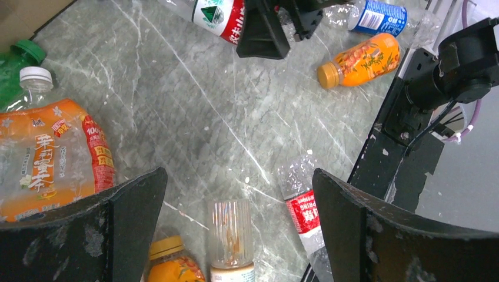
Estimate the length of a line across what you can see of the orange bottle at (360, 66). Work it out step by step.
Real size ≈ 5.7 cm
Edge pixels: (351, 48), (368, 81)
Size in the image = √((368 − 351)² + (81 − 48)²) = 37 px
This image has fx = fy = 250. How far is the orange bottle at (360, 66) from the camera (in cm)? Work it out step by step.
Depth = focal length × real size / size in the image = 250 × 5.7 / 37 = 38.5 cm
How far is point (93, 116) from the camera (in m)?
0.35
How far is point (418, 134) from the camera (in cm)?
41.6
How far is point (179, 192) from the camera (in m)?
0.34
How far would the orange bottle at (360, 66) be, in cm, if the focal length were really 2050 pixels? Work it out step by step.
Depth = focal length × real size / size in the image = 2050 × 5.7 / 37 = 315.8 cm
